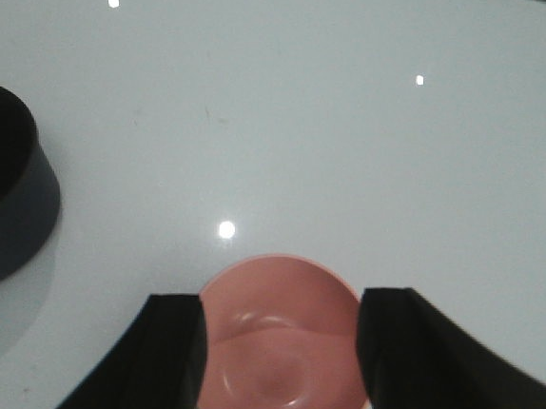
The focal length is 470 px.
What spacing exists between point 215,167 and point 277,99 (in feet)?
0.399

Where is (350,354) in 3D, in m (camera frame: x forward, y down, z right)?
(0.341, 0.108, 0.056)

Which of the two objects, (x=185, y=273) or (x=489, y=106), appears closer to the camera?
(x=185, y=273)

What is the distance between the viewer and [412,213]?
0.456 m

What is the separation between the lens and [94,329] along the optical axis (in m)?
0.373

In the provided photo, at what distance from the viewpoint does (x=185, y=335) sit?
0.096 meters

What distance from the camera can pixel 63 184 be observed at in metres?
0.448

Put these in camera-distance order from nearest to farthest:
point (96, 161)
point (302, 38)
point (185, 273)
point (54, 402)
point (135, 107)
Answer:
point (54, 402) → point (185, 273) → point (96, 161) → point (135, 107) → point (302, 38)

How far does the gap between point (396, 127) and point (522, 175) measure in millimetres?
138

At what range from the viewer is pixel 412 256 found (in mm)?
429

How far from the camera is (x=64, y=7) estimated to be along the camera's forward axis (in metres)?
0.601

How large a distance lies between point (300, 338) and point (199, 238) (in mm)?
129

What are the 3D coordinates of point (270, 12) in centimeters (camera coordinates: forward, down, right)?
(62.4, -25.6, -0.3)

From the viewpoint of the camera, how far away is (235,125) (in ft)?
1.664

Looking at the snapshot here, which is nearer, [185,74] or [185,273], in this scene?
[185,273]

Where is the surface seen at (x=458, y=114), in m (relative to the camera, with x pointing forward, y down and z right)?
(0.539, -0.103, 0.213)

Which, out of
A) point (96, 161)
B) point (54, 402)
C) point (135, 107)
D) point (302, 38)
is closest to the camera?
point (54, 402)

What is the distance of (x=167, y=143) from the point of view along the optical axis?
48.6 centimetres

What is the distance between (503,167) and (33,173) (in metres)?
0.449

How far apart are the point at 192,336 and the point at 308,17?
59.9 centimetres

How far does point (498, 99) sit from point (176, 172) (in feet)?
1.265

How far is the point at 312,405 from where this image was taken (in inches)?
13.04

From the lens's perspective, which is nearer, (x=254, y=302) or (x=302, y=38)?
(x=254, y=302)
